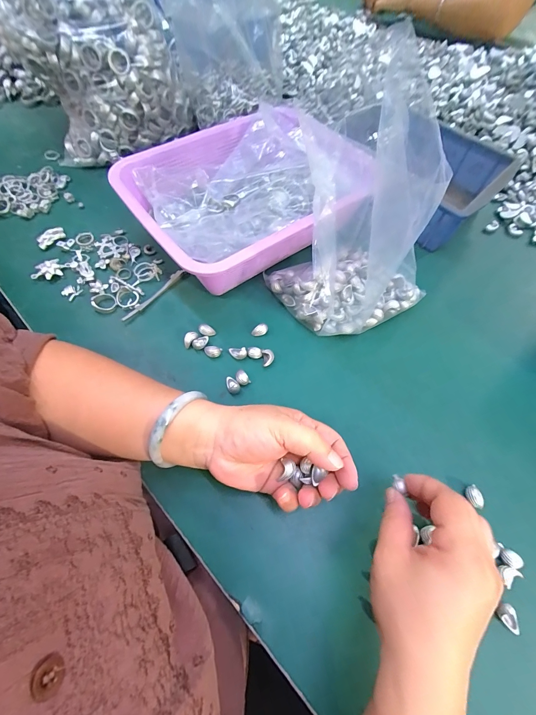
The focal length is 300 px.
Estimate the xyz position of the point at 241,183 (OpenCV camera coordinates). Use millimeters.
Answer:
(-37, -240, 419)

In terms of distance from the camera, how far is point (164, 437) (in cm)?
23.9

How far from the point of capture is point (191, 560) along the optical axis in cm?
26.2

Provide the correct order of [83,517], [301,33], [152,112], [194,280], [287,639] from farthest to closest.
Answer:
[301,33], [152,112], [194,280], [287,639], [83,517]

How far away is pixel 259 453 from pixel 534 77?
0.769 meters

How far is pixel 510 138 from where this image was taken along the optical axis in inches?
19.52

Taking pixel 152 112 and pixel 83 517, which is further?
pixel 152 112

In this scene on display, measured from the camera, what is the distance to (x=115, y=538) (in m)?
0.182

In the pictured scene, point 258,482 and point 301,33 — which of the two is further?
point 301,33

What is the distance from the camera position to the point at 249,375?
0.336 m

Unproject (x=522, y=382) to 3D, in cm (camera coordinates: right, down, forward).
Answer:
(28.8, 2.9, 34.3)

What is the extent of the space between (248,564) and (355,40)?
1052mm

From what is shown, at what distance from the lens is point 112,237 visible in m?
0.411

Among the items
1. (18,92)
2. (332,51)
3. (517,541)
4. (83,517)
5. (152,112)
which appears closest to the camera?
(83,517)

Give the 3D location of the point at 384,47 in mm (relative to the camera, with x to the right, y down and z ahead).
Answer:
(275, -731, 714)

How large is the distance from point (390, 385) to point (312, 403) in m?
0.090

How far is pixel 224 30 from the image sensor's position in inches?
17.75

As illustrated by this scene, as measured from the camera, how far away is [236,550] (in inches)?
10.30

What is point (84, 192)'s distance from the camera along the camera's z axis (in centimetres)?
45.3

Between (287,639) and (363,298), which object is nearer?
(287,639)

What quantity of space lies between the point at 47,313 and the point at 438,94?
716 mm

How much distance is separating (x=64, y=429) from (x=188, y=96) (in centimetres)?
52.7

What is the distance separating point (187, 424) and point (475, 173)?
0.562m
